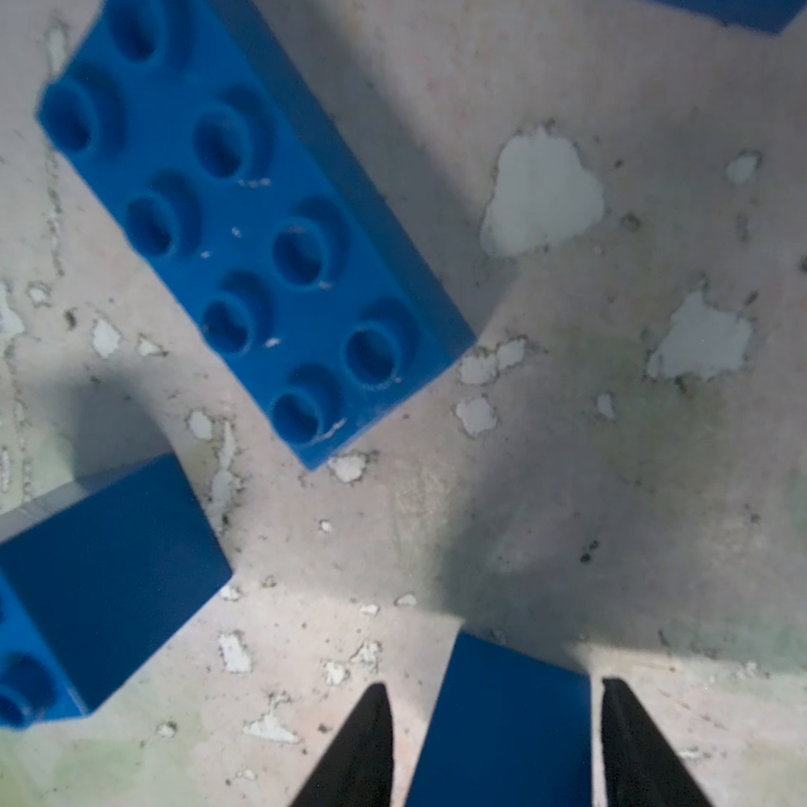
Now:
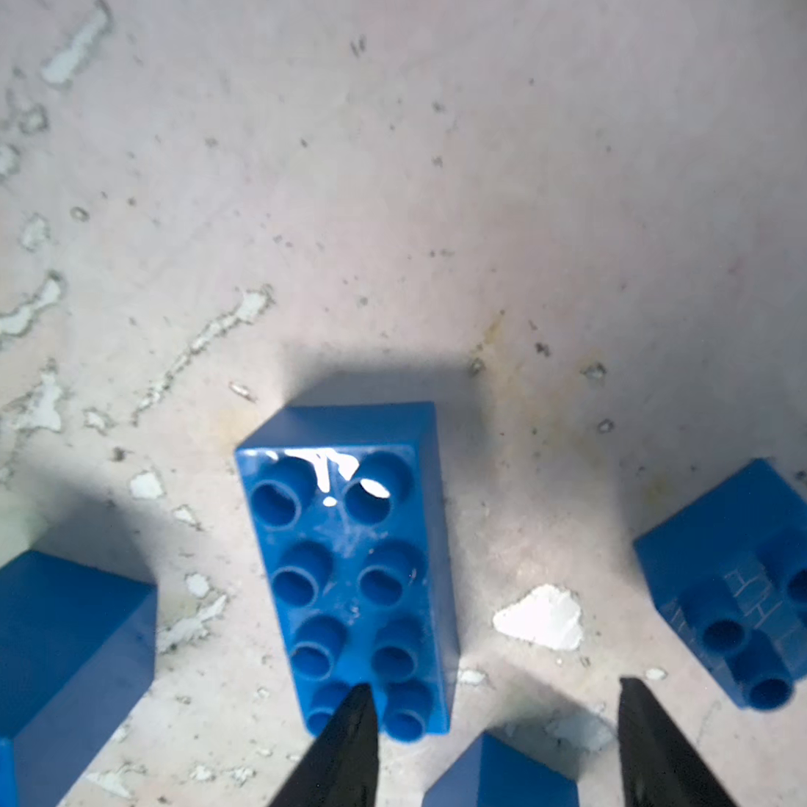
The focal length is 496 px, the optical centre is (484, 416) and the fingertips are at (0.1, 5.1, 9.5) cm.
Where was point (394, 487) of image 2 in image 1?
out of view
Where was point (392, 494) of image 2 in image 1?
[154, 6]
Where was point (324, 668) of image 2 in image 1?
[249, 332]
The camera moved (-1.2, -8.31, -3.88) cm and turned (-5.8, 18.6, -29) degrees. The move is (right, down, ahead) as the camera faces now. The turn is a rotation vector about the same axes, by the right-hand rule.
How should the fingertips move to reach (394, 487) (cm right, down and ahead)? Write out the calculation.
Same point in image 1: out of view, so can't triangulate
Depth ≈ 8.3 cm
Right of the camera = (x − centre x) × depth / focal length = (394 − 484) × 8.3 / 496 = -1.5 cm
Down from the camera = (y − centre y) × depth / focal length = (487 − 416) × 8.3 / 496 = 1.2 cm
Offset = (right, down, depth) − fingertips = (-1.5, 1.2, 8.3) − (0.1, 5.1, 9.5) = (-1.6, -3.9, -1.2) cm
Between the fingers? no
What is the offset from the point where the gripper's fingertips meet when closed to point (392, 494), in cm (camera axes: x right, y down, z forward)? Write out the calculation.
Same point in image 1: (154, 6)
Lens distortion: small
Corrected for the turn = (154, 6) rotated by (5.8, -18.6, 29) degrees = (189, -420)
Shift in y = -420 − 494 = -914 px
Pixels from centre = -420 − 416 = -836 px
Depth = (focal length × move down − pixels from centre × move ahead) / shift = (496 × (-8.31) − (-836) × (-3.88)) / (-914) = (-4121.76 − 3243.68) / (-914) = -7365.44 / (-914) = 8.1 cm
Right of the camera = (x − centre x) × depth / focal length = (392 − 484) × 8.1 / 496 = -1.5 cm
Down from the camera = (y − centre y) × depth / focal length = (494 − 416) × 8.1 / 496 = 1.3 cm
Offset = (right, down, depth) − fingertips = (-1.5, 1.3, 8.1) − (0.1, 5.1, 9.5) = (-1.6, -3.8, -1.4) cm
Between the fingers? no
